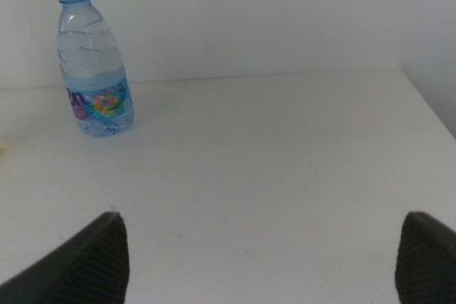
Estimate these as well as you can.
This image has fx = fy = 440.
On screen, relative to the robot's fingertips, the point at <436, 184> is higher.
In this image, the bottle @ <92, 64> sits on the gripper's left.
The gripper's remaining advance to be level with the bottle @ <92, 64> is 14.5 in.
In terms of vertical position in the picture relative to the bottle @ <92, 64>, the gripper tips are further down.
